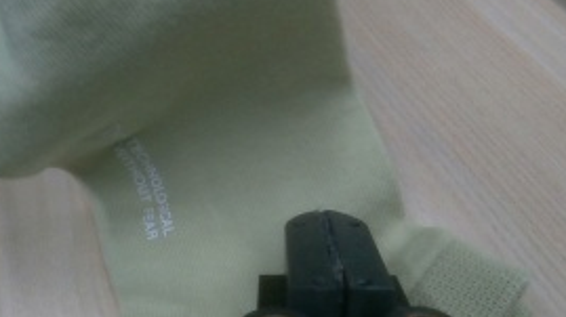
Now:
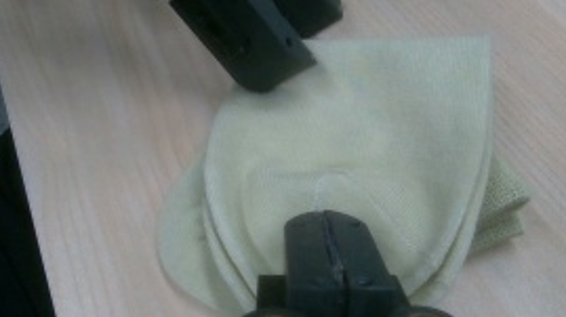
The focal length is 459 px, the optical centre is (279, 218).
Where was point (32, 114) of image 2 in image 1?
out of view
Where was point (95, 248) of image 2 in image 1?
out of view
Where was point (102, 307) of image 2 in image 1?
out of view
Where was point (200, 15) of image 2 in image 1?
moved
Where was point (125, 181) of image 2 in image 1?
[63, 305]
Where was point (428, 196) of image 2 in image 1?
out of view
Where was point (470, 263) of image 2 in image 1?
out of view
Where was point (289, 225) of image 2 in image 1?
on the gripper
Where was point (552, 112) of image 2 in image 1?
out of view
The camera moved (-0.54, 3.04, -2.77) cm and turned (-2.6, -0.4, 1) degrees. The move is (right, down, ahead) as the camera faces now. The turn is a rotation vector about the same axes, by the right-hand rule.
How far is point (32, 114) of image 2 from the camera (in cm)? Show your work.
In image 1: out of view, so can't triangulate
Estimated depth ~ 16.5 cm
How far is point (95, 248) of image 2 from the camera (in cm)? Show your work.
In image 1: out of view, so can't triangulate
Estimated depth ~ 13.8 cm
